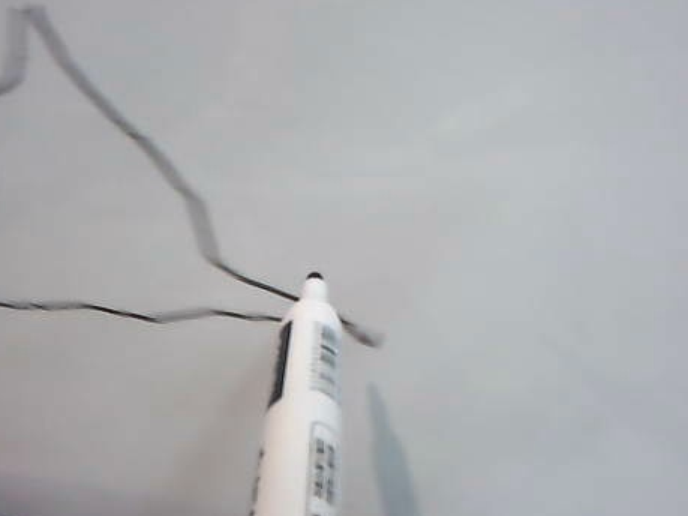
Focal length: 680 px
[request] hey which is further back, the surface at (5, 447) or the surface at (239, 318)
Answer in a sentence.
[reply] The surface at (5, 447) is deeper.
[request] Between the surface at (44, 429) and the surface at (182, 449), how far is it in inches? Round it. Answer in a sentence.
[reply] The distance is about 4in.
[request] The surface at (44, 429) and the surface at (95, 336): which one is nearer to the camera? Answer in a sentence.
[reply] I'd say the surface at (95, 336).
